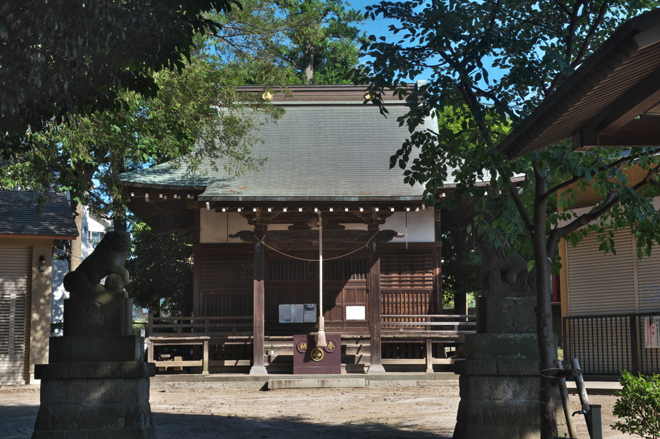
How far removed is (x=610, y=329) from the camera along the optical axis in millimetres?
15367

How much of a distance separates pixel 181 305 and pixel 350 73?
58.7 ft

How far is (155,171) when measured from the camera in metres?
17.0

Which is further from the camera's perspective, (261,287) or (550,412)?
(261,287)

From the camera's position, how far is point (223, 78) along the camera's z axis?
543 inches

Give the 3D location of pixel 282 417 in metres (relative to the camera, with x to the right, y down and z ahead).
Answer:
(-0.72, 3.02, 10.48)

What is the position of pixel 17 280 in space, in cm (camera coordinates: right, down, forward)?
(-737, 145, 1622)

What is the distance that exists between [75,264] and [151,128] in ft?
36.6

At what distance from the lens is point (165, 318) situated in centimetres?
1628

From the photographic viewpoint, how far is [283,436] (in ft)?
28.2

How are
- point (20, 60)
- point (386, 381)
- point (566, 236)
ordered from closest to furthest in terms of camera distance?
1. point (20, 60)
2. point (566, 236)
3. point (386, 381)

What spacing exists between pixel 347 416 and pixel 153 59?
5.97 meters

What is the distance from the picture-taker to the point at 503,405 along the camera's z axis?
284 inches

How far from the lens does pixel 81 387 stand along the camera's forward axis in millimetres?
7371

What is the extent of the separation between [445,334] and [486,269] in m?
9.26

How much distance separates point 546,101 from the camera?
492cm

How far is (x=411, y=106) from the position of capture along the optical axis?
27.2ft

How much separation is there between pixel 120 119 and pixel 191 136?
6.16 metres

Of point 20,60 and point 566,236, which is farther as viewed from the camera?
point 566,236

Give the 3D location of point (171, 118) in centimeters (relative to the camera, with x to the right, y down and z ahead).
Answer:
(-350, -224, 1520)

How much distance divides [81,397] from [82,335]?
2.17 ft

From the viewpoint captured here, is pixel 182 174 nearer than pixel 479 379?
No

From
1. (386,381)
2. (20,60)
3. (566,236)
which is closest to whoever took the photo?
(20,60)
